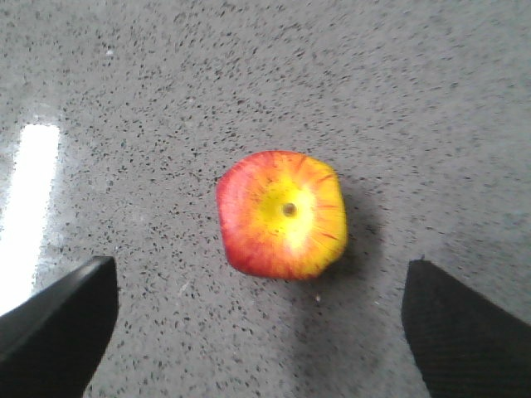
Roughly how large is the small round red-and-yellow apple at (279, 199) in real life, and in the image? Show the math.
Real size: about 6.3 cm
Edges: (272, 151), (291, 279)
Size in the image = sqrt((291 - 272)^2 + (279 - 151)^2) = 129 px
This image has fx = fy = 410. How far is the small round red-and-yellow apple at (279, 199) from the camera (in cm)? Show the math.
Distance from the camera = focal length * real size / size in the image = 410 * 6.3 / 129 = 20.0 cm
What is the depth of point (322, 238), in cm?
19.6
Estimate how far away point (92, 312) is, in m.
0.098
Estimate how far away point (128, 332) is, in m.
0.240
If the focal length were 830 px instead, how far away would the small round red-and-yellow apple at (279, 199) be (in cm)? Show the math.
Distance from the camera = focal length * real size / size in the image = 830 * 6.3 / 129 = 40.5 cm
